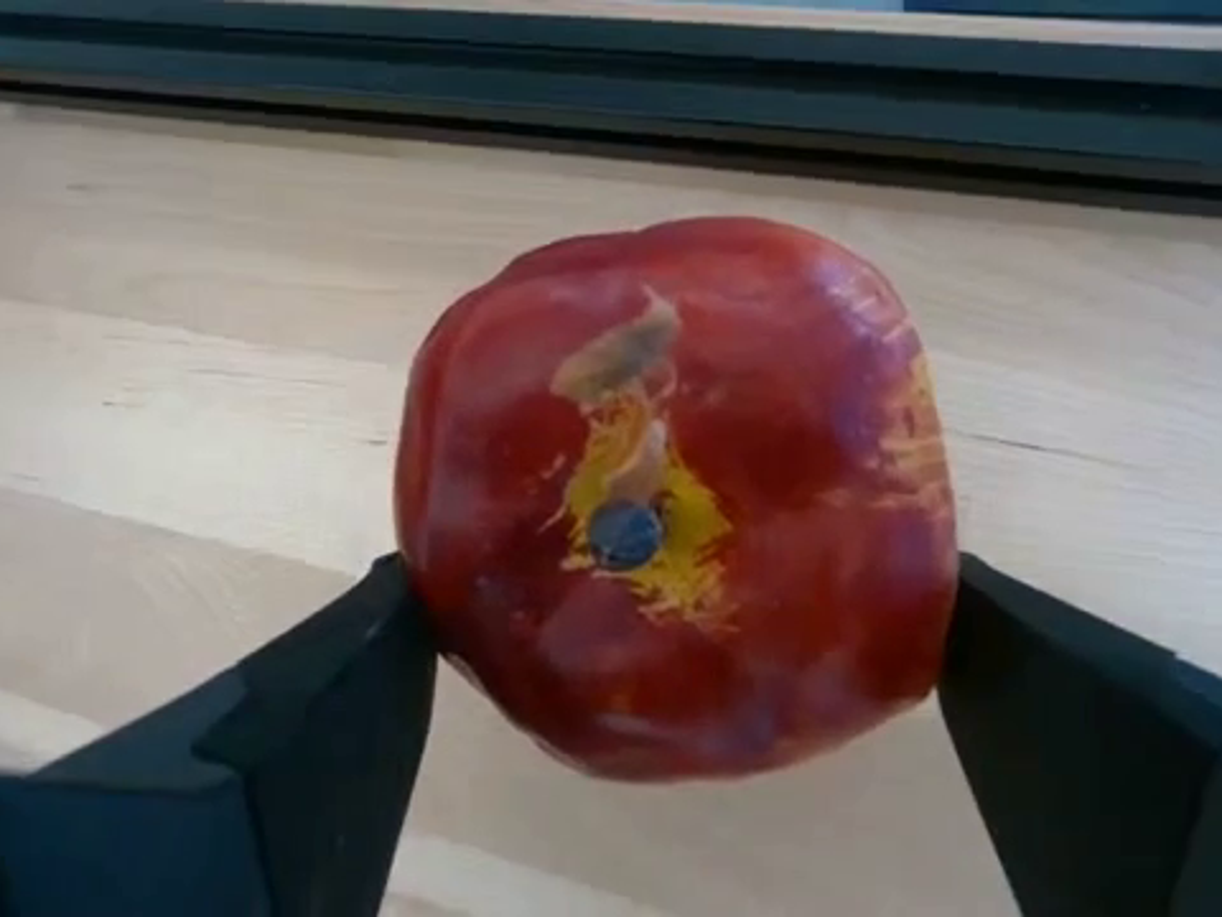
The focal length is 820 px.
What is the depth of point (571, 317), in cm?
8.7
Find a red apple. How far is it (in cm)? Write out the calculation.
Location: (673, 500)
Edges: (626, 232), (719, 774)
Apparent size = √((719 − 626)² + (774 − 232)²) = 550 px
Actual size ≈ 6.1 cm
Distance = focal length × actual size / apparent size = 820 × 6.1 / 550 = 9.1 cm
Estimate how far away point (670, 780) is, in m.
0.092
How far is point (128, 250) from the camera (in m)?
0.203
